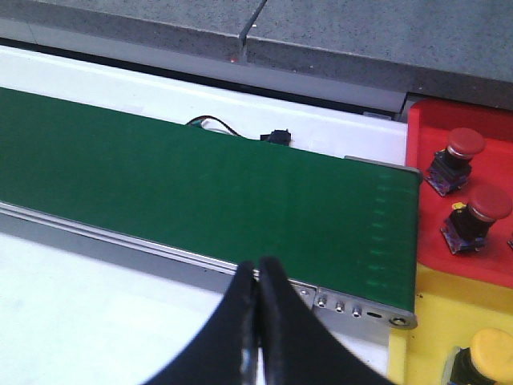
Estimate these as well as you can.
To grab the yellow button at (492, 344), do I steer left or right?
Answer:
Right.
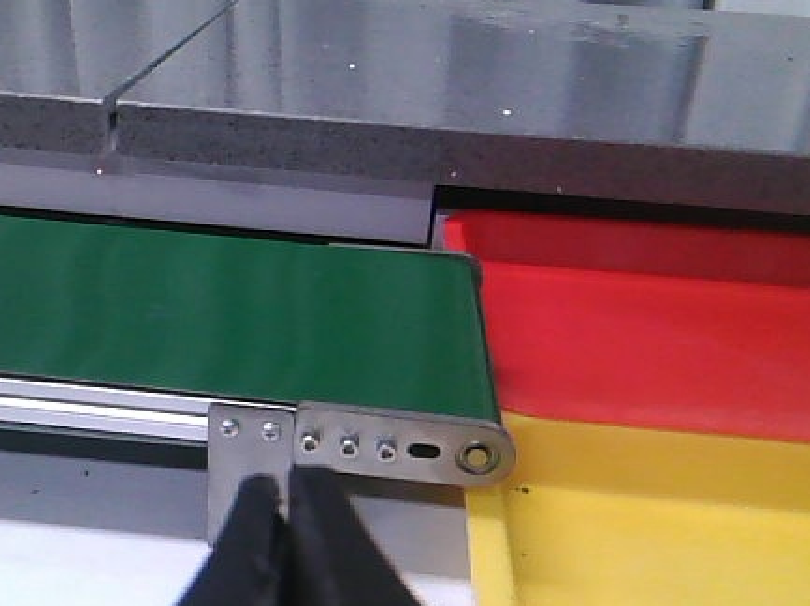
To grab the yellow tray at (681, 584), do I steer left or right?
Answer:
Right.
